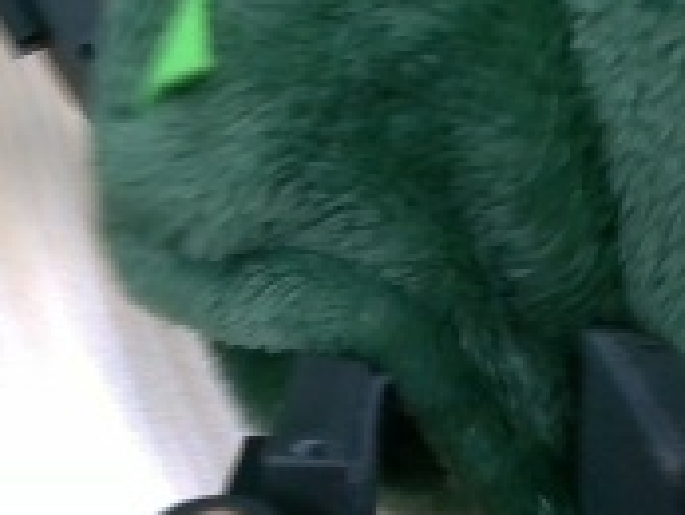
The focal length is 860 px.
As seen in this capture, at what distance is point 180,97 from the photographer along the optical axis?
0.315ft

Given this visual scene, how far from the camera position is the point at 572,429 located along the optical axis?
92mm

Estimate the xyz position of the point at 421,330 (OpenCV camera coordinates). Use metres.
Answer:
(0.009, 0.008, 0.091)

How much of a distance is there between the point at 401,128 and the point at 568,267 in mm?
23

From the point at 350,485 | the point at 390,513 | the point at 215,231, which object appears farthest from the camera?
the point at 390,513

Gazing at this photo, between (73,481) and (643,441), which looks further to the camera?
(73,481)

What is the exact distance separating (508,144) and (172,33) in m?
0.038

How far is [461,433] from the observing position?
0.090 meters

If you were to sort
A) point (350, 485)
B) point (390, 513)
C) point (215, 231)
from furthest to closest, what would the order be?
1. point (390, 513)
2. point (215, 231)
3. point (350, 485)

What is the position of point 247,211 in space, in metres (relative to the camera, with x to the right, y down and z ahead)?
(-0.010, -0.005, 0.093)

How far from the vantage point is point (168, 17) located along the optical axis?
9.5cm

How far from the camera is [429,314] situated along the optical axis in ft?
0.301

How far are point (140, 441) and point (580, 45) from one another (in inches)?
3.77

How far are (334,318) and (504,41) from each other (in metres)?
0.033

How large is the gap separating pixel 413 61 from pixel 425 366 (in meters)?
0.031

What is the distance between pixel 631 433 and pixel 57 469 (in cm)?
10.2

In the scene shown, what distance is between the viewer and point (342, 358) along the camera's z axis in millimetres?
92

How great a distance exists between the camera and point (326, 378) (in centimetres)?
8.8

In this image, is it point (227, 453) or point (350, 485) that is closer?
point (350, 485)

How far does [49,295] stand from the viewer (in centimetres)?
16.3

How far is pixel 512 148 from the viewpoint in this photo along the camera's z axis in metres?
0.087

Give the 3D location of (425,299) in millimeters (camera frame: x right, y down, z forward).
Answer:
(9, 5, 92)

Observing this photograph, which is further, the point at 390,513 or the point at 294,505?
the point at 390,513
